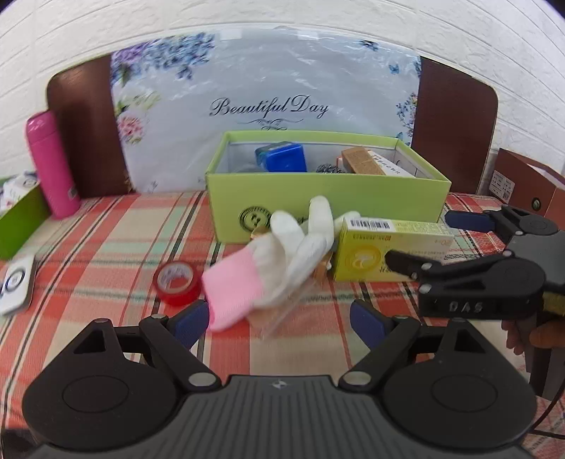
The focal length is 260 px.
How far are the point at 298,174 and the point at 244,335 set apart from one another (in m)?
0.153

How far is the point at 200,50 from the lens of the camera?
0.929 ft

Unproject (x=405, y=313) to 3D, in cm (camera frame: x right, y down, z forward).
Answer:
(12.2, 7.1, 22.4)

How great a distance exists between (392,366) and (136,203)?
41.1cm

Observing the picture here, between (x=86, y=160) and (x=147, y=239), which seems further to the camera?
(x=86, y=160)

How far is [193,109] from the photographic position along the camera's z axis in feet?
1.098

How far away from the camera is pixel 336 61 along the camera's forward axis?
0.305 m

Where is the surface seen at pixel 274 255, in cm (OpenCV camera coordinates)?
(-0.4, 1.3, 21.9)

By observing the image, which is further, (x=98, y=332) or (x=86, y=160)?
(x=86, y=160)

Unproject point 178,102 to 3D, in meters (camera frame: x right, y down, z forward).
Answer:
(-0.145, -0.198, 0.324)

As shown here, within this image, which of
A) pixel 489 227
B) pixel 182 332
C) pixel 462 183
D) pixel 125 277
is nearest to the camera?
pixel 182 332

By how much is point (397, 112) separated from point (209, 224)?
1.090ft

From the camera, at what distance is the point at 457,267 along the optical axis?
13.7 centimetres

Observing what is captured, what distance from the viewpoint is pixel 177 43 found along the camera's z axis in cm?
27.2

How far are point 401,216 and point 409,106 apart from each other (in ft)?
0.693

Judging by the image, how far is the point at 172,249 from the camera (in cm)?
28.5

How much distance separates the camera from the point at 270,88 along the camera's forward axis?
0.327 meters

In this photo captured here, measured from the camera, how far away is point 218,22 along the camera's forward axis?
0.906 ft

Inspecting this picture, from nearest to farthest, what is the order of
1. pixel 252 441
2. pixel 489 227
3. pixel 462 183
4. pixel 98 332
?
pixel 252 441 < pixel 98 332 < pixel 489 227 < pixel 462 183

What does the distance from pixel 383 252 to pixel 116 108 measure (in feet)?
1.364

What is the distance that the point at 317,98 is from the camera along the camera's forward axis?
339 mm

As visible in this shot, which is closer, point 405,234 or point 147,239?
point 405,234

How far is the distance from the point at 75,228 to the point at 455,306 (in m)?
0.460
